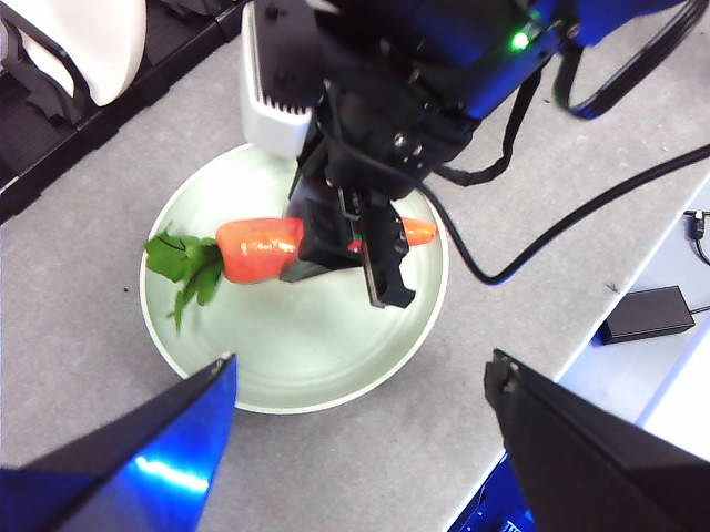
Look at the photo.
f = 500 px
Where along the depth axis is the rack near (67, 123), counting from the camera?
Depth: 39.9 cm.
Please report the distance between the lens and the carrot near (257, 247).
29.6 cm.
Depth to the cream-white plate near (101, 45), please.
It's 38.0 cm away.
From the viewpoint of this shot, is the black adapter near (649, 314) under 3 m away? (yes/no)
Yes.
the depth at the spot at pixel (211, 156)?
Roughly 40.0 cm from the viewpoint.
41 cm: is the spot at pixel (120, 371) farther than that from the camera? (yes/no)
No.
